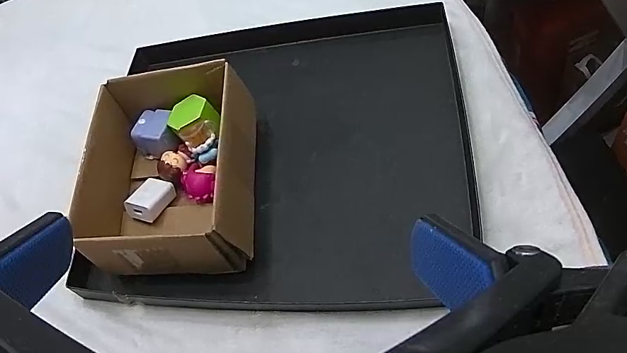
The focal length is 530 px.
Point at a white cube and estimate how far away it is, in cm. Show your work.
Position in the image: (148, 201)
Edge pixels: (131, 218), (167, 181)
Size in the image = √((167 − 131)² + (218 − 181)²) = 52 px
Actual size ≈ 5.1 cm
Distance = focal length × actual size ÷ size in the image = 530 × 5.1 ÷ 52 = 52.0 cm
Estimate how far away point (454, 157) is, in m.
0.462
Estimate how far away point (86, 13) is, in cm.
80.7
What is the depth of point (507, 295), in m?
0.074
